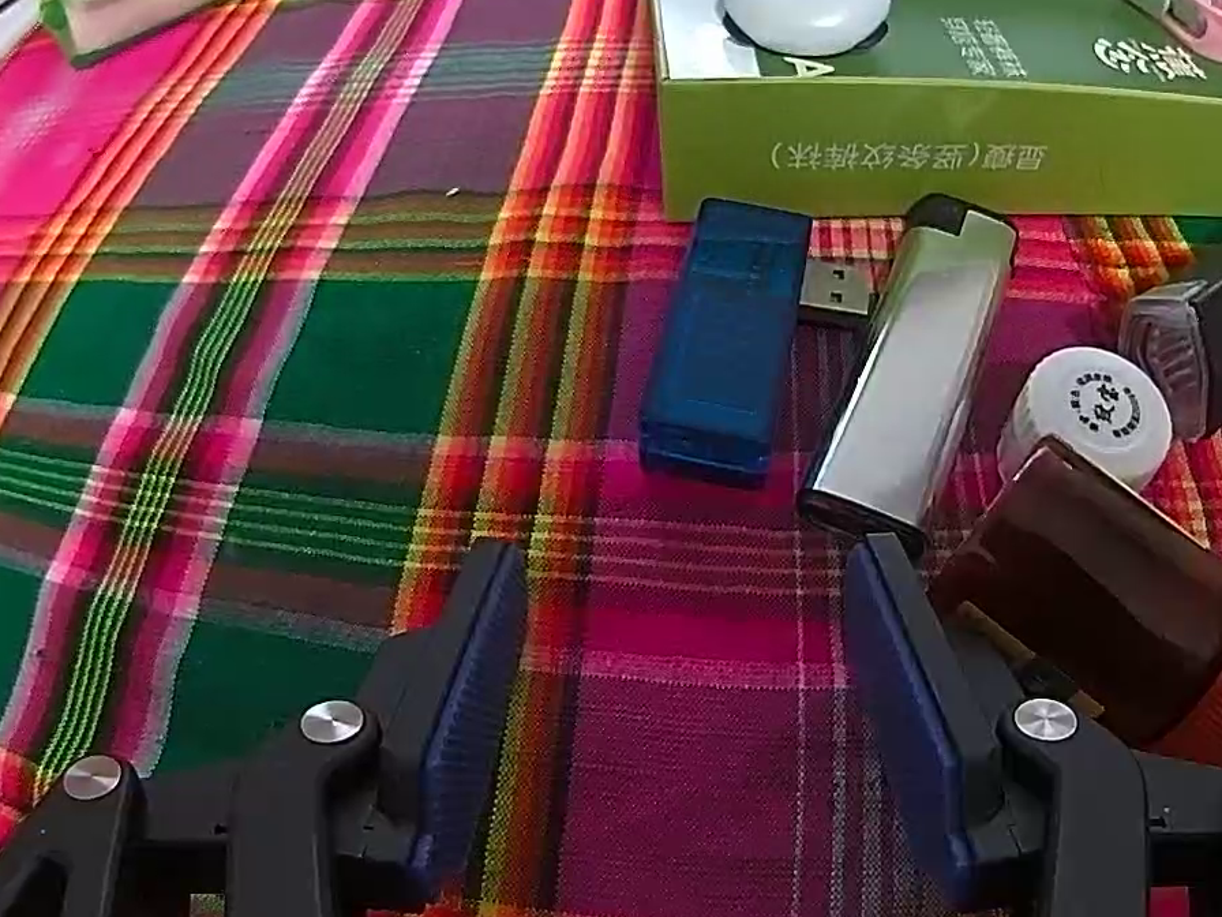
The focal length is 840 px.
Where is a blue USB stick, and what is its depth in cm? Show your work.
Pixel: (731, 339)
Edge pixels: (661, 329), (790, 355)
Size in pixels = √((790 − 661)² + (355 − 329)²) = 132 px
Real size ≈ 2.1 cm
Depth = focal length × real size ÷ size in pixels = 840 × 2.1 ÷ 132 = 13.4 cm
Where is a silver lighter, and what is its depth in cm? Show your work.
Pixel: (922, 366)
Edge pixels: (862, 353), (972, 392)
Size in pixels = √((972 − 862)² + (392 − 353)²) = 117 px
Real size ≈ 2.0 cm
Depth = focal length × real size ÷ size in pixels = 840 × 2.0 ÷ 117 = 14.4 cm
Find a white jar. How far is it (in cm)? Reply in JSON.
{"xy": [1093, 407], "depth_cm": 12.2}
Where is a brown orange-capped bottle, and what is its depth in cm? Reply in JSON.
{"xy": [1106, 605], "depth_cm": 9.0}
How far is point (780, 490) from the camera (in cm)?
13.5
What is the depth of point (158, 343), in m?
0.159
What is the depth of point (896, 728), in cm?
8.7
